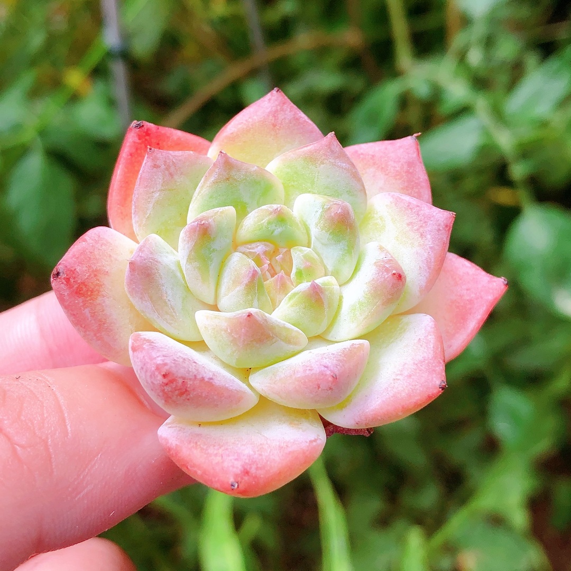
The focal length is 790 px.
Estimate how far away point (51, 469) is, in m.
0.108
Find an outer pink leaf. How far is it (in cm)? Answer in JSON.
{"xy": [247, 448], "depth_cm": 10.5}
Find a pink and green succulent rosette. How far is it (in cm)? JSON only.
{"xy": [271, 288], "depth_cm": 11.8}
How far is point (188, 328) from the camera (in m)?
0.115
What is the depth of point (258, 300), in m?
0.116
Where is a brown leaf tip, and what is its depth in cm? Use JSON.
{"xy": [344, 430], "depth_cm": 11.4}
